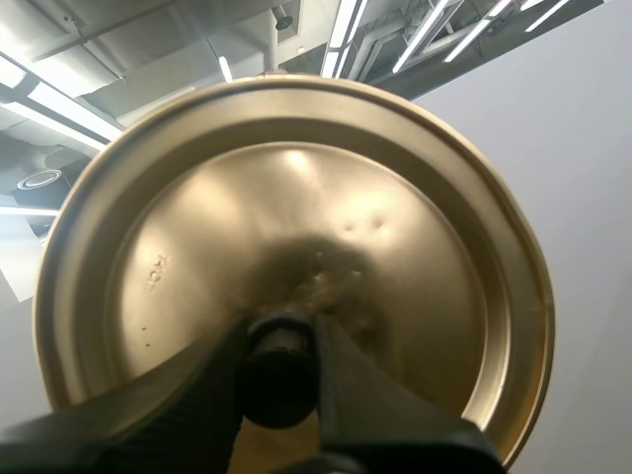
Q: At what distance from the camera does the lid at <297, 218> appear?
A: 14.9cm
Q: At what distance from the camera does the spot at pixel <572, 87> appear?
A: 61.2cm
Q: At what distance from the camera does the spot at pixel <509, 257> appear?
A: 14.1cm
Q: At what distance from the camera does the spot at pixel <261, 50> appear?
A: 373.7cm
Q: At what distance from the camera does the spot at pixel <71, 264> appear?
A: 14.3cm
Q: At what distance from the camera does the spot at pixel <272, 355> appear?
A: 10.7cm
